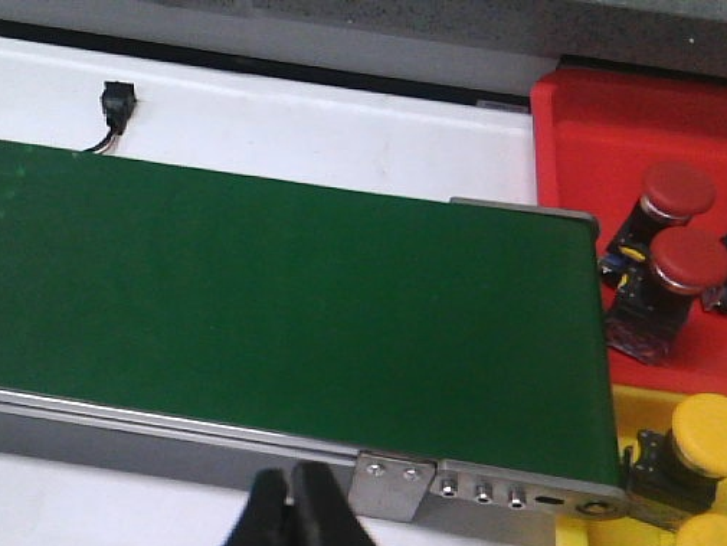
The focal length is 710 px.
Measured from the camera, the closer of the yellow button @ x=711, y=425 and the red tray @ x=605, y=126 is the yellow button.
Edge to edge, the red button @ x=680, y=188 spans 3.6 cm.
From the red tray @ x=605, y=126 to the red button @ x=680, y=188 it is 15.1 cm.
